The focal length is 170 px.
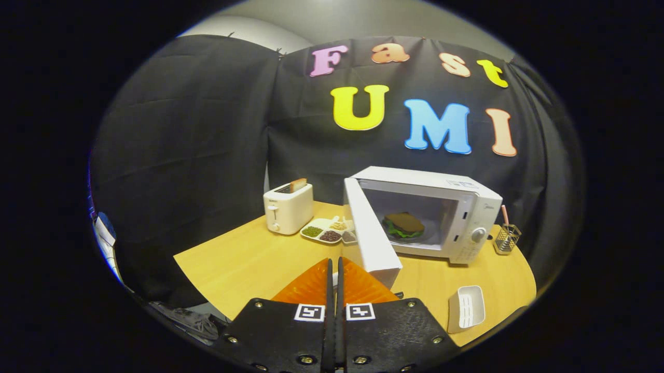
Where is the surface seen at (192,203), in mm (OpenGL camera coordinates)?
(-733, -58, -629)

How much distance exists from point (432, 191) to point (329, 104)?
32.23 inches

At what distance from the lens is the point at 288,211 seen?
0.56m

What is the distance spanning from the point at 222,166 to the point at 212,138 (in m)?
0.19

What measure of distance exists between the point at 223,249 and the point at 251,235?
0.13 m

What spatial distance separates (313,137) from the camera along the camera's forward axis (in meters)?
0.94

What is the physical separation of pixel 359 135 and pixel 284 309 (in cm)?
90.0

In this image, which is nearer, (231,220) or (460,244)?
(460,244)

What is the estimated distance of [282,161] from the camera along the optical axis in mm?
1044

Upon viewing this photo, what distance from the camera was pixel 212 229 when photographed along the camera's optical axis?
750 millimetres

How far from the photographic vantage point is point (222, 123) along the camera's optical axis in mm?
692

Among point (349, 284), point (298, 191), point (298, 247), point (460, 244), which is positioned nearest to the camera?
point (349, 284)

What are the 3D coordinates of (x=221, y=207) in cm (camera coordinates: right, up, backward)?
(-65.4, -9.5, -80.1)

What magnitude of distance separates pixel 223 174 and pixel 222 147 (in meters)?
0.18

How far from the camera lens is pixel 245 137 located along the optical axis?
86.2cm

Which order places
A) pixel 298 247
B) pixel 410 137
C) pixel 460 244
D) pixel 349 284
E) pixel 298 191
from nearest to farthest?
pixel 349 284
pixel 460 244
pixel 298 247
pixel 298 191
pixel 410 137

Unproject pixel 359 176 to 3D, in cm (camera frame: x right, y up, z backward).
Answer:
(6.1, 5.1, -45.4)

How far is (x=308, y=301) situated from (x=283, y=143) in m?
1.08

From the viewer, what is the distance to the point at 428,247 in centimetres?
42.5

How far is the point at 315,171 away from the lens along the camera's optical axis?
99.1 centimetres

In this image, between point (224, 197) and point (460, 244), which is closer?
point (460, 244)

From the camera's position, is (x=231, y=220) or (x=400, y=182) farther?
(x=231, y=220)

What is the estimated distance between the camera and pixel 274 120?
98.9 centimetres
